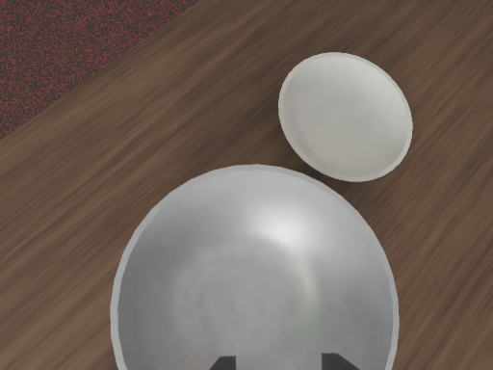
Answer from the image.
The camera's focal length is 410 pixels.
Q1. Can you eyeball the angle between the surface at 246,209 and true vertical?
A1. About 38 deg

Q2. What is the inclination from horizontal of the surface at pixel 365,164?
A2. About 40 deg

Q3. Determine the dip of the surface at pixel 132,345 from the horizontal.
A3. About 71 deg

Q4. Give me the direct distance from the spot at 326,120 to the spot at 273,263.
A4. About 10 cm

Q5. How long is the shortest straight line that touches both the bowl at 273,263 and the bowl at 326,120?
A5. About 3 cm

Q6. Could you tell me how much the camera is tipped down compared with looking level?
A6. About 70 deg

